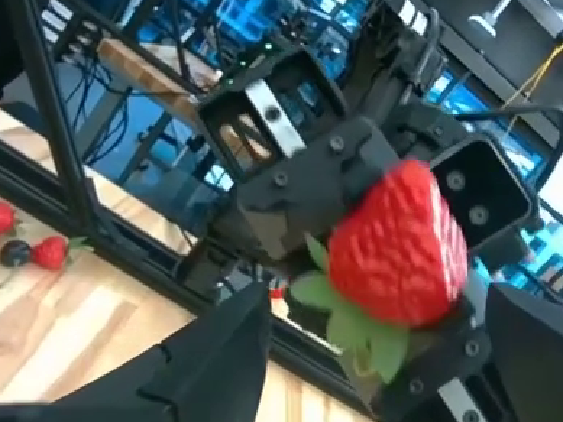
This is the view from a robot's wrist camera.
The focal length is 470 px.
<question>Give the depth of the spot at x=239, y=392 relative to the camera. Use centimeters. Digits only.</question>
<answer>8.3</answer>
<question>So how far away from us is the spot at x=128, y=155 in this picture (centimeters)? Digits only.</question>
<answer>284.3</answer>
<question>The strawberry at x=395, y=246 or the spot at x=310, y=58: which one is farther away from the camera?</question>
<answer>spot at x=310, y=58</answer>
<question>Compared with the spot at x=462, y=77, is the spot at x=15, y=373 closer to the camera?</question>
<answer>yes</answer>
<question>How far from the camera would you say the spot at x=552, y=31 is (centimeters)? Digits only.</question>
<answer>387.1</answer>
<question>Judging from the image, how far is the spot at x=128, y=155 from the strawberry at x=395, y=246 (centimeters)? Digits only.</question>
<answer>290.5</answer>
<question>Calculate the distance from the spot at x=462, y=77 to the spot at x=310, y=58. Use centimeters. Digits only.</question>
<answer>432.8</answer>
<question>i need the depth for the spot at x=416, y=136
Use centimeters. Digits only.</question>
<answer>26.4</answer>
